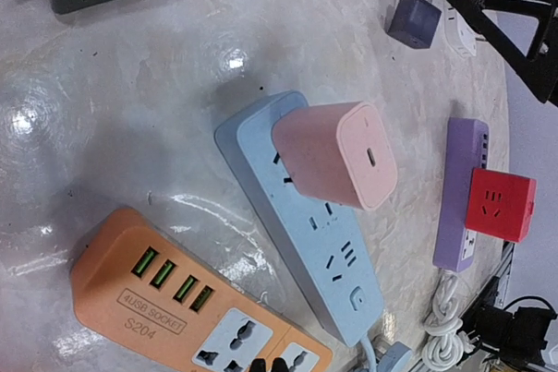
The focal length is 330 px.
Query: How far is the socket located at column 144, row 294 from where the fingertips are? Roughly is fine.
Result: About 6 centimeters straight-line.
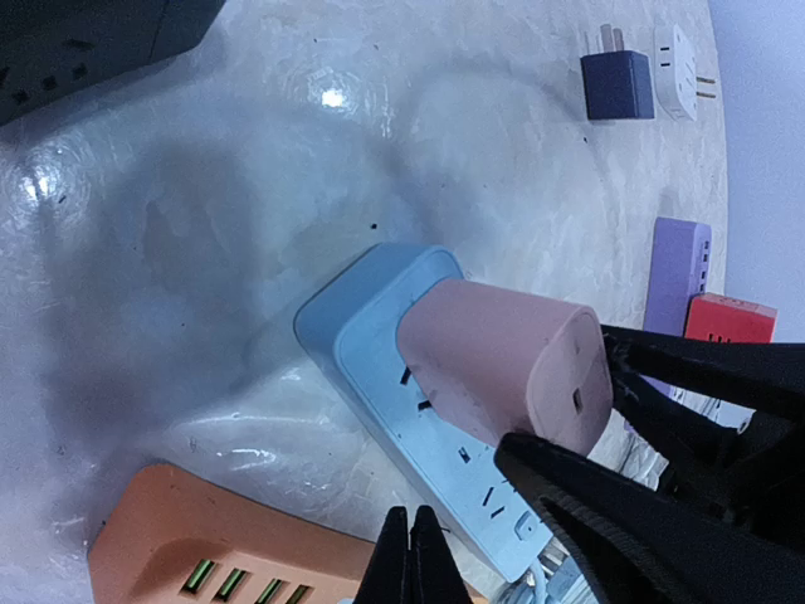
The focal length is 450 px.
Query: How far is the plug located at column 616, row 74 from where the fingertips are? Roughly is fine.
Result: About 20 centimeters straight-line.
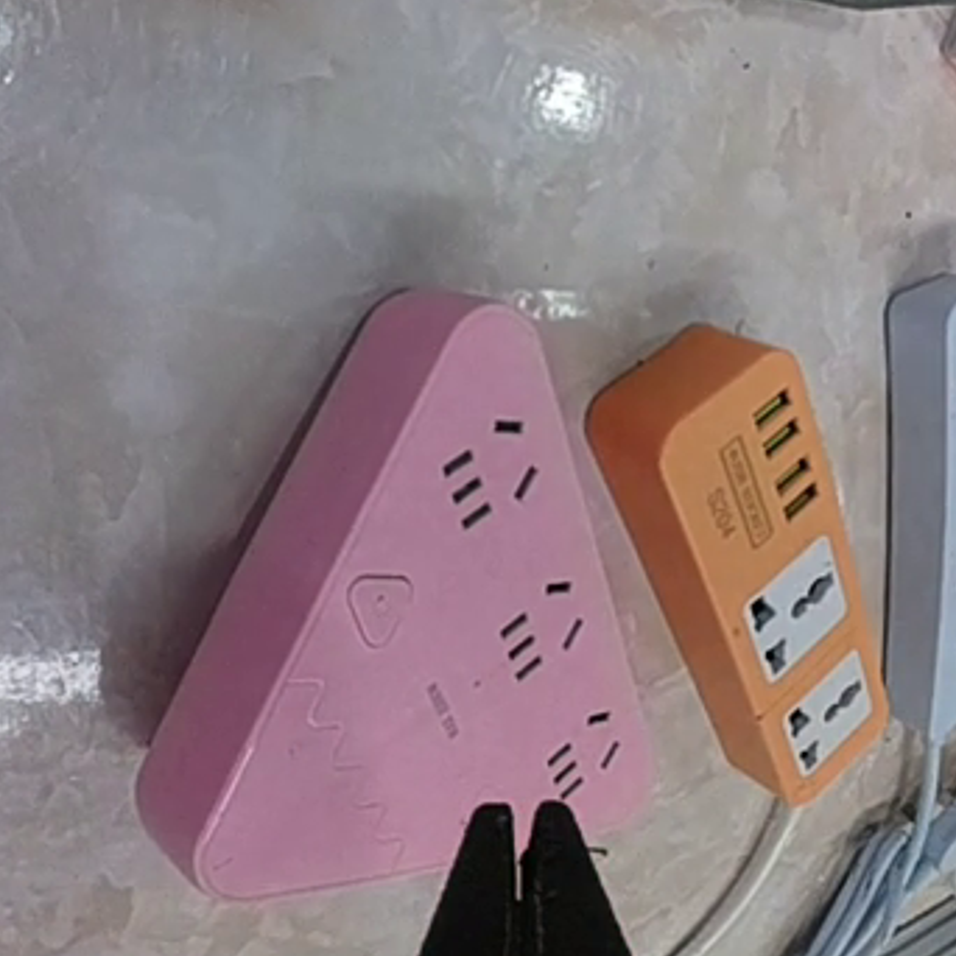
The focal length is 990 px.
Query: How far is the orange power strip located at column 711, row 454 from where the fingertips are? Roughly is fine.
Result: About 15 centimeters straight-line.
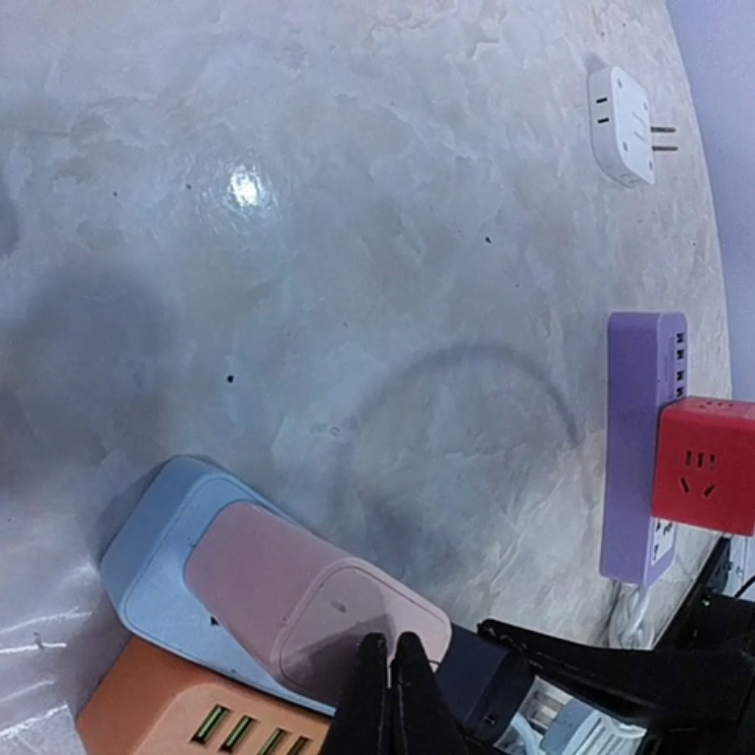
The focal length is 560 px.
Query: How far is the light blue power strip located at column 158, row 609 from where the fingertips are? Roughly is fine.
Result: About 6 centimeters straight-line.
